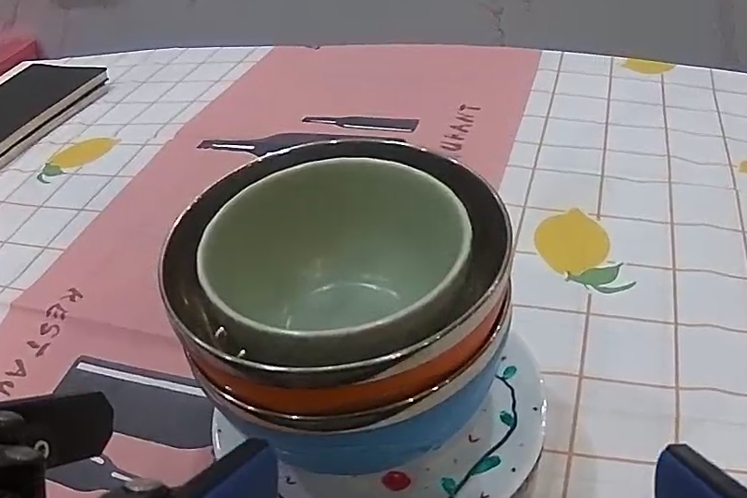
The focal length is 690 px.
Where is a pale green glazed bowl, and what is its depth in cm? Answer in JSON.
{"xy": [332, 262], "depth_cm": 26.9}
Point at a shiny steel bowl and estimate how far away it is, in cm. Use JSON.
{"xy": [476, 300], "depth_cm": 21.5}
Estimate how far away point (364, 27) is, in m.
1.631
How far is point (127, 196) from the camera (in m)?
0.487
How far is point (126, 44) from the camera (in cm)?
173.1
